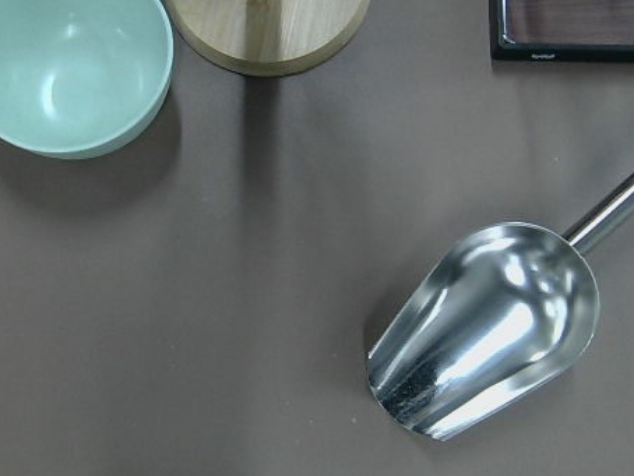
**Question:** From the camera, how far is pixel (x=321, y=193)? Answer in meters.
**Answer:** 0.448

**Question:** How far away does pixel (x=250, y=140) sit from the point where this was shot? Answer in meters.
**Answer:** 0.454

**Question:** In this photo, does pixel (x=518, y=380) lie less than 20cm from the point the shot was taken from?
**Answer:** Nope

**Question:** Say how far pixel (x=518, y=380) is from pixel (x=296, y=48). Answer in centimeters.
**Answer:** 26.7

